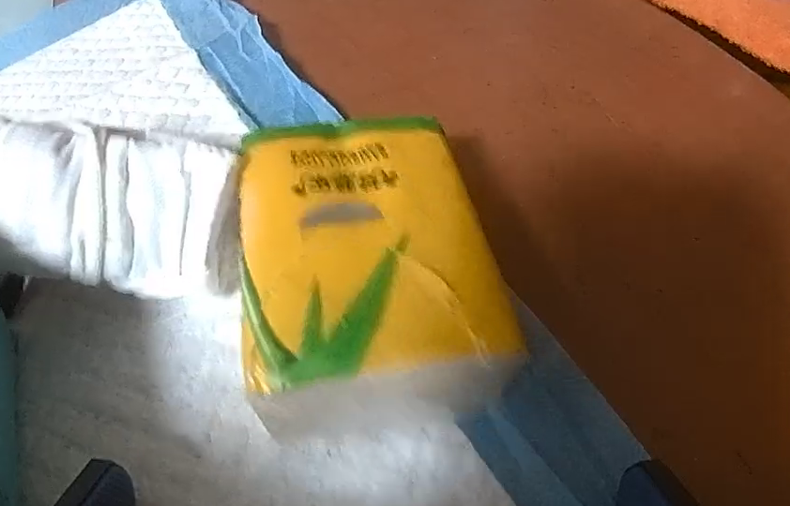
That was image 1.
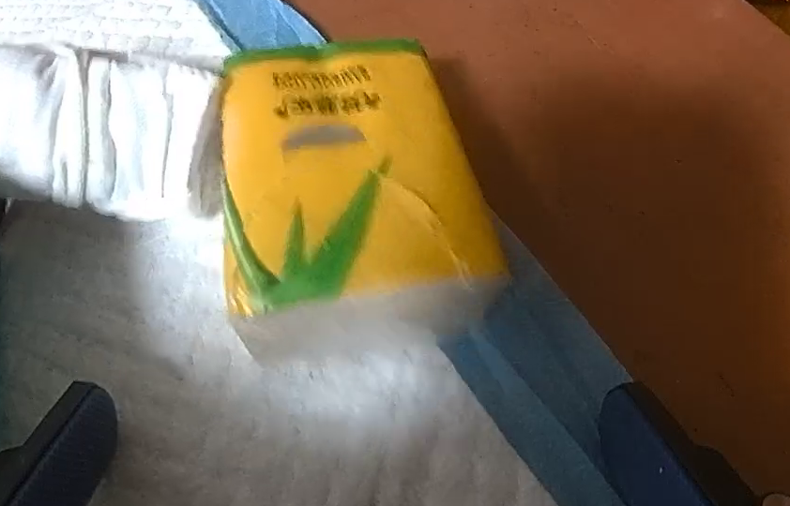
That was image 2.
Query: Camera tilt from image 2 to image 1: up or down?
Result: up
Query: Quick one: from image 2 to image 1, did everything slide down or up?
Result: down
